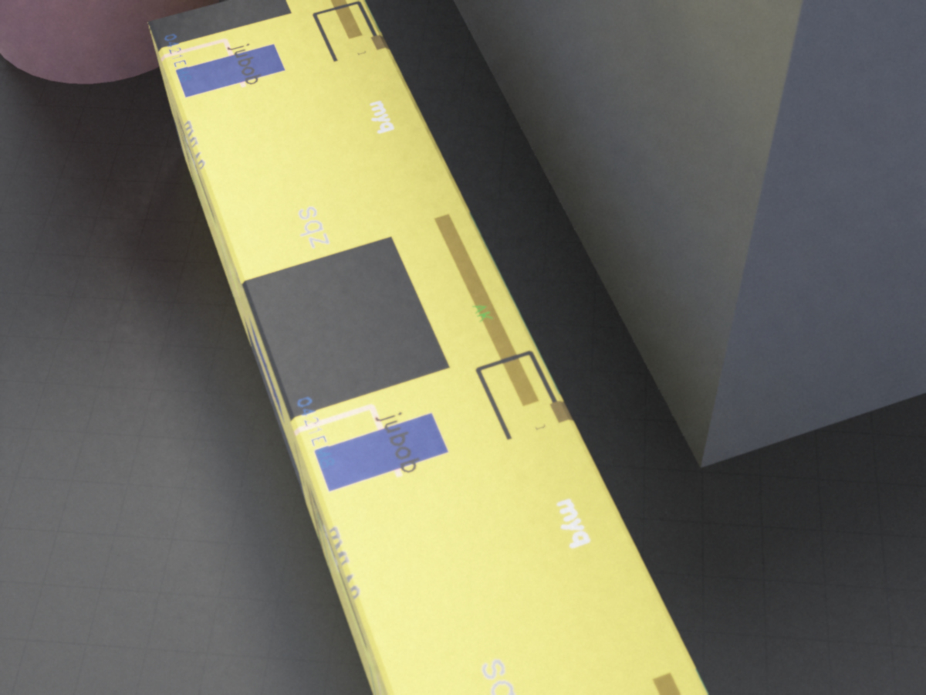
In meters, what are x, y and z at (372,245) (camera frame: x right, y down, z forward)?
(-0.016, -0.018, 0.258)

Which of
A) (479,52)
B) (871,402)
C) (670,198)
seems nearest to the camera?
(670,198)

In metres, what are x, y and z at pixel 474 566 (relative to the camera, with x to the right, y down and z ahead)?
(0.002, 0.034, 0.221)

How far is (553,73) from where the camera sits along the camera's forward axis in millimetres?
292

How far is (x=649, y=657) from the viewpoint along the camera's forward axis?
0.211 metres

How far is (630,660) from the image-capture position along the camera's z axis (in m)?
0.211

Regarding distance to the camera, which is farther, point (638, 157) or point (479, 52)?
point (479, 52)

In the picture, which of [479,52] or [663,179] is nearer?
[663,179]

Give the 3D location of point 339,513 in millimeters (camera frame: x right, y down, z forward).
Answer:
(-20, 26, 226)

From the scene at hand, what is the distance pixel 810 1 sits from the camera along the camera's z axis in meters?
0.181

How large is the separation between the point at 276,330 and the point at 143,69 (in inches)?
4.76

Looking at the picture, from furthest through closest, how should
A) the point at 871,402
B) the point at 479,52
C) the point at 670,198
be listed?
1. the point at 479,52
2. the point at 871,402
3. the point at 670,198

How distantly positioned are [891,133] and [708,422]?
7.2cm

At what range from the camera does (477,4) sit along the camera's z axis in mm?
333

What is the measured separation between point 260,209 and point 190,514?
6.0 centimetres

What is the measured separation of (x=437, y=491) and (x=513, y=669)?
3.2 cm

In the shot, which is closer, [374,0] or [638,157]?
[638,157]

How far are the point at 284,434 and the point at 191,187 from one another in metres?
0.076

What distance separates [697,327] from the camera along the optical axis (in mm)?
254

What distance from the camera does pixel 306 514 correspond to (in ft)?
0.891

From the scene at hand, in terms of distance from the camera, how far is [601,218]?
28.9 cm

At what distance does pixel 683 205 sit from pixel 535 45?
7.1 cm

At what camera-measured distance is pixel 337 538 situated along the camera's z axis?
224 mm
